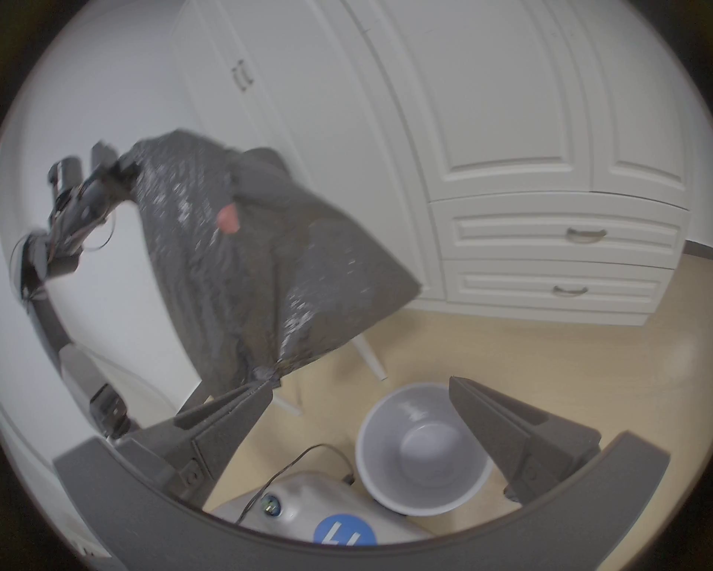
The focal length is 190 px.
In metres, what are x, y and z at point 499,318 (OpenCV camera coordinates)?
(0.515, 0.115, 0.588)

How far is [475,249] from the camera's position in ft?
1.554

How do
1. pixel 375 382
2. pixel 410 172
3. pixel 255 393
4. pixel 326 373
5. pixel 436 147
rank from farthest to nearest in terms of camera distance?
pixel 326 373
pixel 375 382
pixel 410 172
pixel 436 147
pixel 255 393

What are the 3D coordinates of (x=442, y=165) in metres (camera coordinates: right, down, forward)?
(0.199, -0.275, 0.373)

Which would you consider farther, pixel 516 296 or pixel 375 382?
pixel 375 382

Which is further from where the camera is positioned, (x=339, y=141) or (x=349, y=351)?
(x=349, y=351)

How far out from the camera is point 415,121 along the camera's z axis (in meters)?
0.331

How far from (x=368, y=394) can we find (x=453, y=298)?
443mm

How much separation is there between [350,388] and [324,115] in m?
0.844

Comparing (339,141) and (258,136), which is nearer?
(339,141)

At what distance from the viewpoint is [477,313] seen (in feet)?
2.056

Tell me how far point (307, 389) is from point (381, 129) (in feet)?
2.869

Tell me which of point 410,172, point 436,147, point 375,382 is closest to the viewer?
point 436,147

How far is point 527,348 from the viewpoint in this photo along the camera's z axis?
463 mm

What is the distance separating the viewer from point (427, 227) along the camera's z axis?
1.665ft

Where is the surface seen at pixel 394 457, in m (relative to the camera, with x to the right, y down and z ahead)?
(0.097, 0.431, 0.380)

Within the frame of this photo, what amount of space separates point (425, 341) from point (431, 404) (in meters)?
0.319

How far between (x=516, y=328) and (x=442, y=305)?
282 mm

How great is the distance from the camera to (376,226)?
23.26 inches

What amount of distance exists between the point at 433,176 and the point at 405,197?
97 millimetres

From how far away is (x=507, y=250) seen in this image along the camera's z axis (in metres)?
0.421

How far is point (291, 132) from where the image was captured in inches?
18.55

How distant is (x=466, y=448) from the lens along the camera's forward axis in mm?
307
